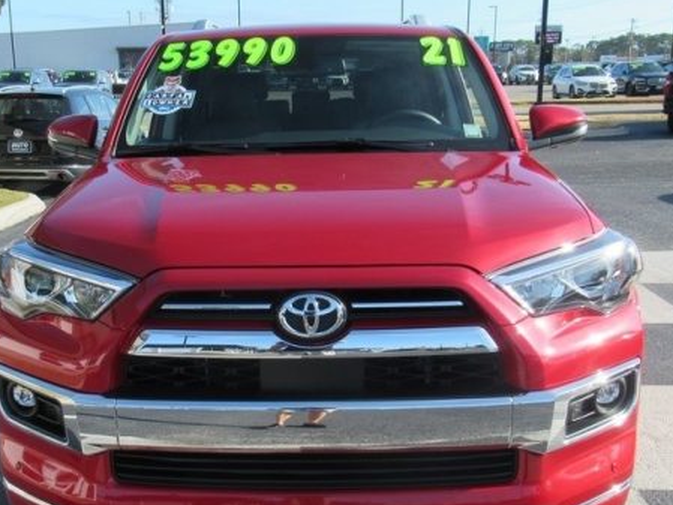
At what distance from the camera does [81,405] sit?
230 centimetres

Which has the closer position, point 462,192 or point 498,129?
point 462,192

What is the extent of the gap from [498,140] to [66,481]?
222 cm

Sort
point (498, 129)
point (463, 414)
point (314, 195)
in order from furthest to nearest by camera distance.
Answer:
point (498, 129) > point (314, 195) > point (463, 414)

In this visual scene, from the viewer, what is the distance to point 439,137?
3670mm

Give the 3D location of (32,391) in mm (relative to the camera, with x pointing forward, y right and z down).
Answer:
(2421, -855, 390)

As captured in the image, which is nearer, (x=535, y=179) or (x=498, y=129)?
(x=535, y=179)

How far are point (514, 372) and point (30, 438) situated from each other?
4.45 ft

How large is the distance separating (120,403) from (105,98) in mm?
12576

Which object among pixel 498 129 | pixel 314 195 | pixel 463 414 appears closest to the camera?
pixel 463 414

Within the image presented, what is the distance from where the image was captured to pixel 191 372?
92.2 inches

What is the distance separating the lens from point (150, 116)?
386 centimetres

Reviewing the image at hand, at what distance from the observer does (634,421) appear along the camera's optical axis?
2.62 metres

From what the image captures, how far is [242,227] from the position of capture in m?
2.50

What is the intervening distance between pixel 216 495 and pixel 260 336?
0.45m

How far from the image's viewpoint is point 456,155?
3.45 m

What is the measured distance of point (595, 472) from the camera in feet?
8.19

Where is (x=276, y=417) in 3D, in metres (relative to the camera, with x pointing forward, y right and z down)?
(2.25, -0.15, 0.42)

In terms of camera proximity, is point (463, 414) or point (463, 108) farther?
point (463, 108)

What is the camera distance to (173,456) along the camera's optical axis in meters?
2.32

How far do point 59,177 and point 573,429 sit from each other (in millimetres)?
10661

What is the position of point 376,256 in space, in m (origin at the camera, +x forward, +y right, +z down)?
(2.37, 0.11, 0.01)

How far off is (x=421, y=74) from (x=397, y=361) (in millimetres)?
1974
